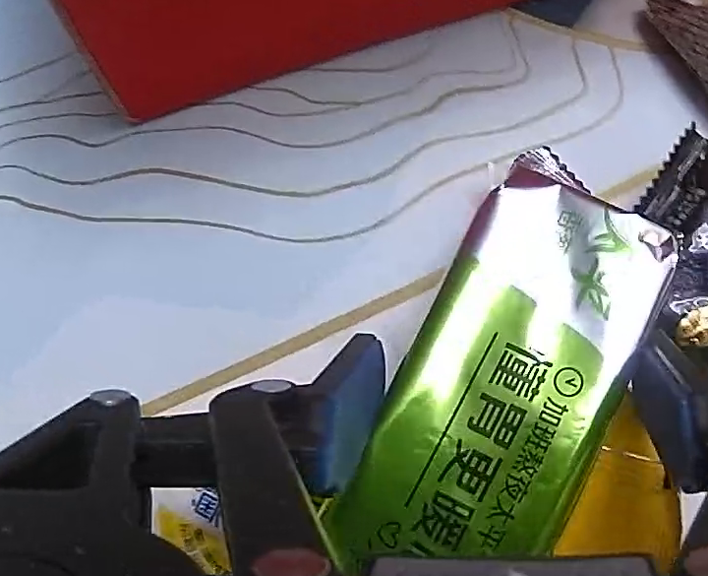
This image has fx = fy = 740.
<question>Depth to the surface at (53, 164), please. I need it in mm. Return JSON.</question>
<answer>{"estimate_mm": 206}</answer>
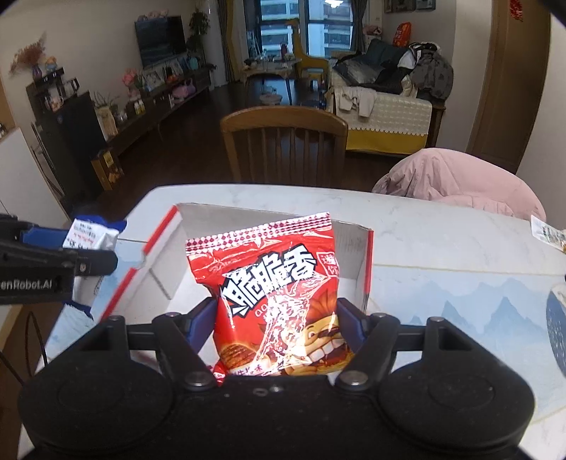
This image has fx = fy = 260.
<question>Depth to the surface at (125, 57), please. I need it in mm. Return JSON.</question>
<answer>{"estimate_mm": 2133}</answer>
